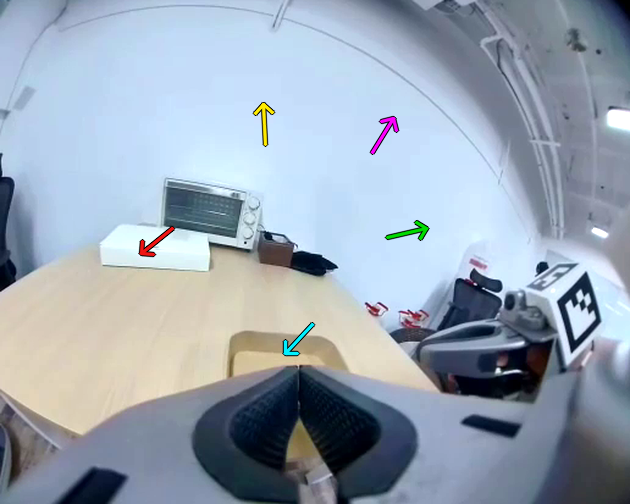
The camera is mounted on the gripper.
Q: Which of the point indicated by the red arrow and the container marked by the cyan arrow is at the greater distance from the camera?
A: the point indicated by the red arrow
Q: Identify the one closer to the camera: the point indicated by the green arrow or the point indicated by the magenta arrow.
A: the point indicated by the magenta arrow
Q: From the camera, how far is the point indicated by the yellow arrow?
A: about 83.2 cm
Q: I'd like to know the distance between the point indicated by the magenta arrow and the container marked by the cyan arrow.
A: about 146.5 cm
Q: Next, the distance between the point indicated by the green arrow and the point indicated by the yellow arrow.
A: about 144.8 cm
